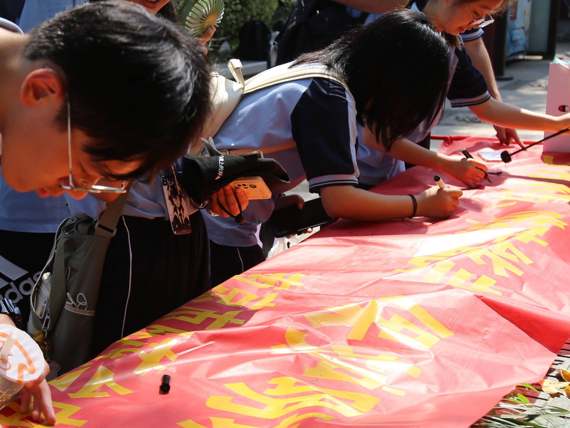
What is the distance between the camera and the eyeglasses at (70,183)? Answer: 153 cm
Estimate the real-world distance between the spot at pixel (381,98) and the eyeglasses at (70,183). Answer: 146 cm
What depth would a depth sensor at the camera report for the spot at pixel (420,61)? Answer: 273 cm
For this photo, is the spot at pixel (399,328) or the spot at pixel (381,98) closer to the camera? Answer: the spot at pixel (399,328)
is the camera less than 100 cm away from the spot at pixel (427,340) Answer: no
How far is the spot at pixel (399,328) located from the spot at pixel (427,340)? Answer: 6 cm
